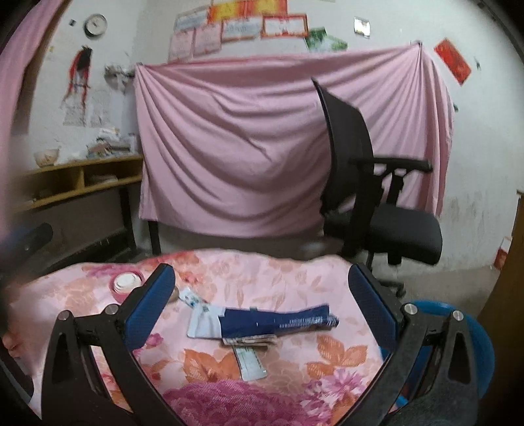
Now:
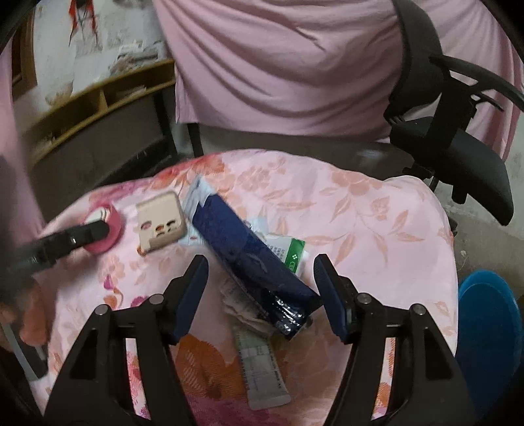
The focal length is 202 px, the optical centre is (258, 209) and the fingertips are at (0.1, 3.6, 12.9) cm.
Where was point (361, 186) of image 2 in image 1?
[288, 266]
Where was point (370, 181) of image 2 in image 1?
[295, 262]
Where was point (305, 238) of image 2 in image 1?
[255, 298]
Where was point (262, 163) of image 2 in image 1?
[224, 258]
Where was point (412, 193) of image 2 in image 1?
[323, 265]
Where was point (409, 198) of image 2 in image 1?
[321, 268]
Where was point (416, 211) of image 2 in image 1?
[326, 275]
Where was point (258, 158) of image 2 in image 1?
[221, 255]
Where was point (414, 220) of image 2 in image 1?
[325, 280]
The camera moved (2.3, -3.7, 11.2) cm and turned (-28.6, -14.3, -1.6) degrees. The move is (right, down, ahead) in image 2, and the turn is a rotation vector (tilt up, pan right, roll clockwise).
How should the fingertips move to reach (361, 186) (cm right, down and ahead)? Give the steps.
In image 1: (288, 266)
Lens distortion: too large to triangulate
Depth ≈ 17.3 cm
Right of the camera ≈ 9.9 cm
Down from the camera ≈ -2.2 cm
From the fingertips = (right, down, depth) - fingertips = (9.9, -2.2, 17.3) - (0.1, 3.6, 12.9) = (9.8, -5.8, 4.4) cm
If I closed now, would that point be between the fingertips? no
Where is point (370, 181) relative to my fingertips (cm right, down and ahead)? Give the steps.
In image 1: (295, 262)
Lens distortion: too large to triangulate
Depth ≈ 17.3 cm
Right of the camera ≈ 10.9 cm
Down from the camera ≈ -2.7 cm
From the fingertips = (right, down, depth) - fingertips = (10.9, -2.7, 17.3) - (0.1, 3.6, 12.9) = (10.8, -6.3, 4.4) cm
If I closed now, would that point be between the fingertips? no
